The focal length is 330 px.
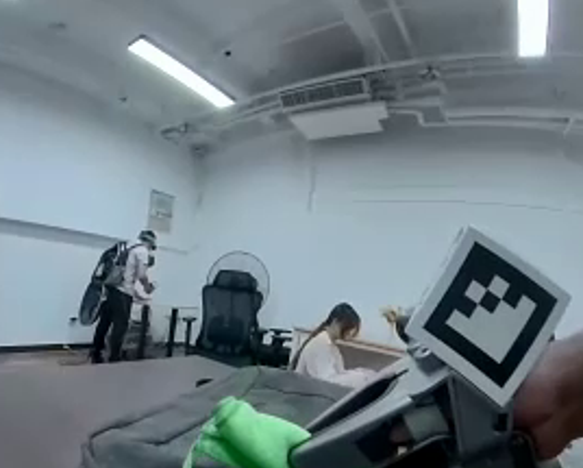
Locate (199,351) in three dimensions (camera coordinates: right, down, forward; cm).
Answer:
(-69.2, 92.1, 244.3)

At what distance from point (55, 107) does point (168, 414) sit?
3773mm

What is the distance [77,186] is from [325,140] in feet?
9.387

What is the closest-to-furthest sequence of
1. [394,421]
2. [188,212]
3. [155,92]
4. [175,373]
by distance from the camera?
[394,421] < [175,373] < [155,92] < [188,212]

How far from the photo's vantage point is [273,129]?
4463 mm

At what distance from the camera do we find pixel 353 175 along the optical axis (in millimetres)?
3936

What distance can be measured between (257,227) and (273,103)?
1455 millimetres

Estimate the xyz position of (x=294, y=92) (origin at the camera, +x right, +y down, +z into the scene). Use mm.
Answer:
(88, -1367, 3386)

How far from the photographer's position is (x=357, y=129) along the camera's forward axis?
3633mm

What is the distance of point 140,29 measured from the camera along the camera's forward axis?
9.022 feet

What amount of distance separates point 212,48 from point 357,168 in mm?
1926

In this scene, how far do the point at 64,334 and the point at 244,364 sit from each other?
7.067 ft

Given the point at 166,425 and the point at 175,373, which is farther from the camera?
the point at 175,373

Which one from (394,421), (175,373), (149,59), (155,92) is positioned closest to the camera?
(394,421)

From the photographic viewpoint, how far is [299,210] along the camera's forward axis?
4.105 meters

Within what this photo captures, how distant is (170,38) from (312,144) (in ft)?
6.455

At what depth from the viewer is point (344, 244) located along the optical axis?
379.5cm

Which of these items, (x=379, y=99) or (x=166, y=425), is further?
(x=379, y=99)

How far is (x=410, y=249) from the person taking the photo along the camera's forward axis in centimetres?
351.8

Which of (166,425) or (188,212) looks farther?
(188,212)

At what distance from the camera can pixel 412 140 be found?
12.292ft

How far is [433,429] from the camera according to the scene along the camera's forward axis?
6.94 inches

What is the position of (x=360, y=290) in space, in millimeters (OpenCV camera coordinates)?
(722, 562, 3610)
